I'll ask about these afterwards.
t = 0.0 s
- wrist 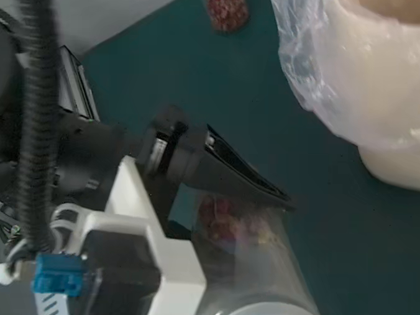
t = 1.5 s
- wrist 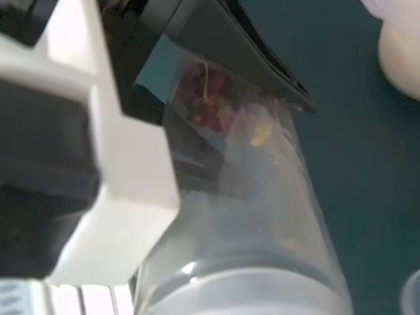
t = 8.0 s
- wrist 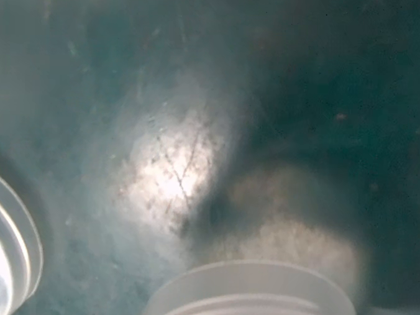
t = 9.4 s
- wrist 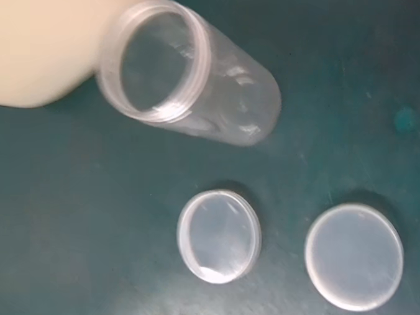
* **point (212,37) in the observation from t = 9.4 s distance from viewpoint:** 7.6 inches
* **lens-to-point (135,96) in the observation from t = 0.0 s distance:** 26.2 inches
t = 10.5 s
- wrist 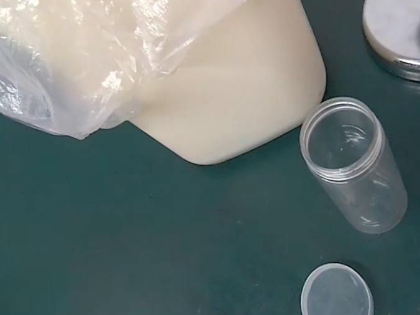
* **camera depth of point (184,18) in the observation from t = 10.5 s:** 9.6 inches
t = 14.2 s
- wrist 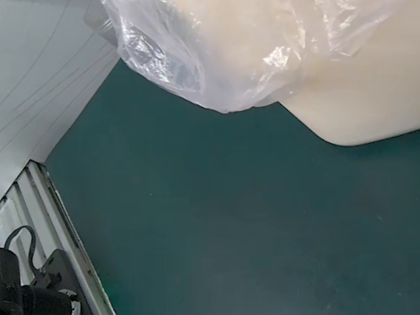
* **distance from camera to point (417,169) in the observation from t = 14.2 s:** 13.6 inches
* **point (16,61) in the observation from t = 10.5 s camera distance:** 10.3 inches
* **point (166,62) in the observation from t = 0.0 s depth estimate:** 26.8 inches
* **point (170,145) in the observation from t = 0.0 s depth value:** 9.4 inches
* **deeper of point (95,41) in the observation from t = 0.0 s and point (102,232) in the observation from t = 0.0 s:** point (95,41) in the observation from t = 0.0 s
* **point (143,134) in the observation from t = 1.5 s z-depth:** 4.1 inches
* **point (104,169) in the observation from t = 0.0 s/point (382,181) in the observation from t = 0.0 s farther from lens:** point (382,181) in the observation from t = 0.0 s
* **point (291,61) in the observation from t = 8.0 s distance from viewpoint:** 3.4 inches
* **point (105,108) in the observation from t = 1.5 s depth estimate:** 4.0 inches
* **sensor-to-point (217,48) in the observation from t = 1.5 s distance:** 6.0 inches
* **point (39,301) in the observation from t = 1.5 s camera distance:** 16.3 inches
